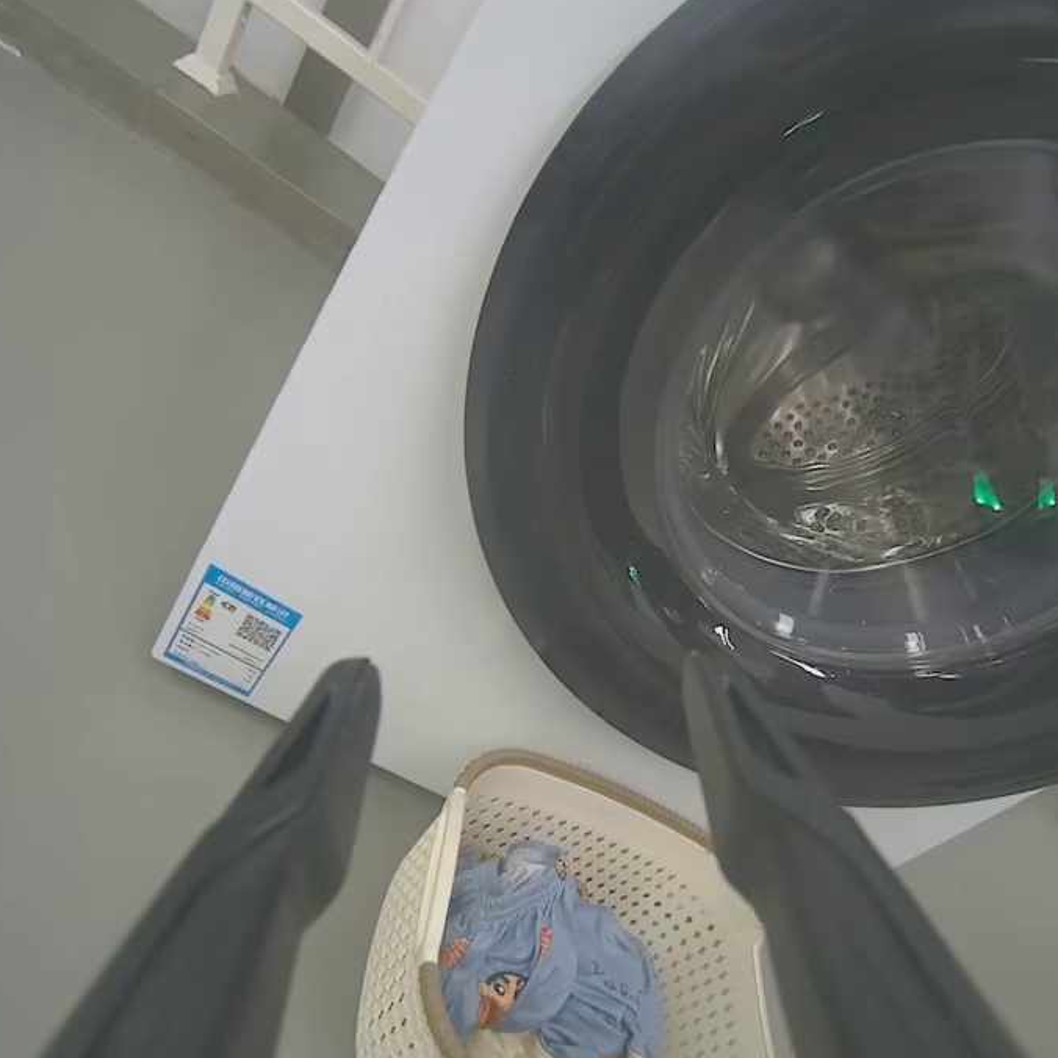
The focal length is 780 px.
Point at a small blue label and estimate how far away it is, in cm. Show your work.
Location: (237, 625)
Edge pixels: (187, 609), (273, 657)
Apparent span = sqrt((273 - 187)**2 + (657 - 609)**2) = 98 px
Actual span ~ 6.4 cm
Depth = focal length * actual span / apparent span = 780 * 6.4 / 98 = 50.9 cm
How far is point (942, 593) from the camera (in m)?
0.479
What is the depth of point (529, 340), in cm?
35.3
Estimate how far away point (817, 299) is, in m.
0.389
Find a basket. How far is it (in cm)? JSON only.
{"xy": [523, 797], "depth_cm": 56.3}
